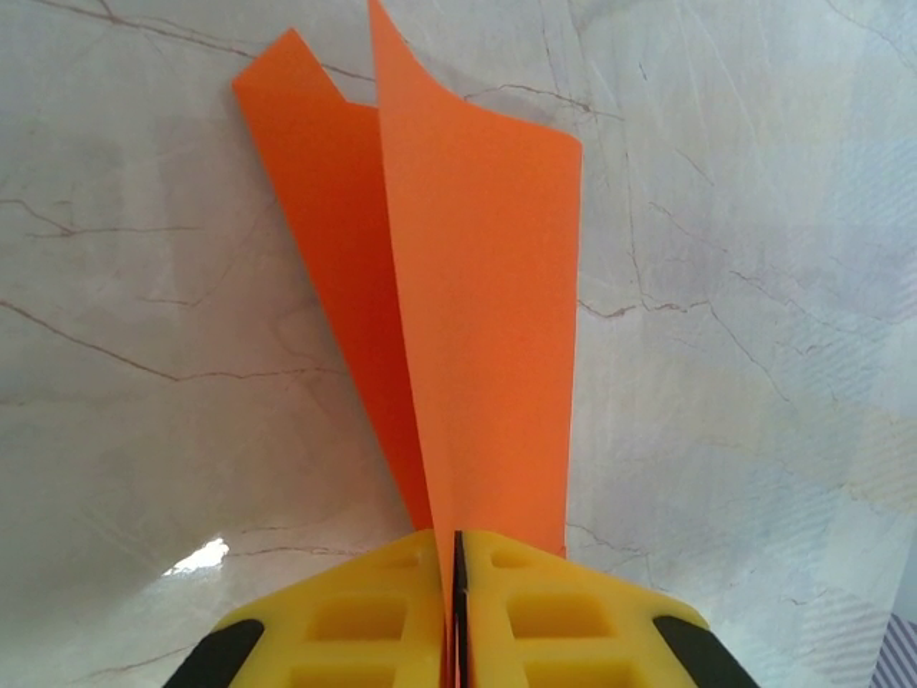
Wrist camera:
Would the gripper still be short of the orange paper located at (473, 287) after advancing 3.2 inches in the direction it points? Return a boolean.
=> False
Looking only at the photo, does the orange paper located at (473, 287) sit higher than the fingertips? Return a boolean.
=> True.
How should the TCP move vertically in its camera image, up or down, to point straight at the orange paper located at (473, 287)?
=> Up.
